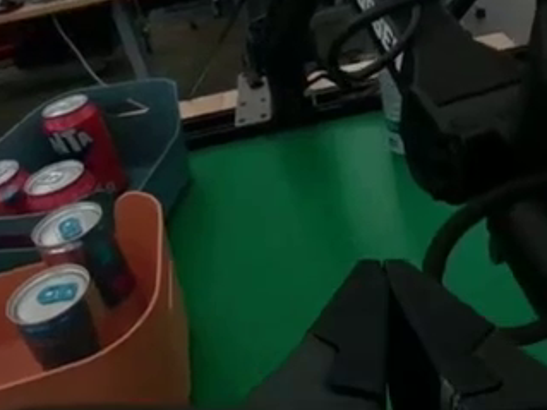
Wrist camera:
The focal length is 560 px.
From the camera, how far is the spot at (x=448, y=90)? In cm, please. It's roughly 26.9 cm from the lens.
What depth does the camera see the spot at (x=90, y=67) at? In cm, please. Around 287.1 cm.
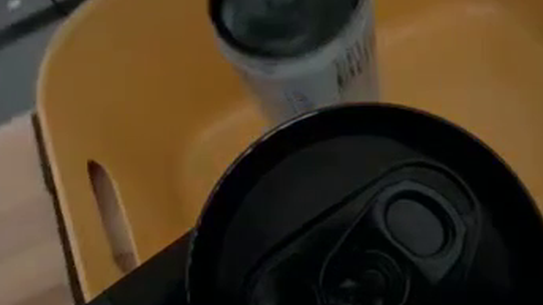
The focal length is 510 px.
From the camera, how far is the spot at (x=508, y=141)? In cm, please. It's roughly 29.3 cm from the lens.
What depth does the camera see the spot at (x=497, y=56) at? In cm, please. Around 31.6 cm.
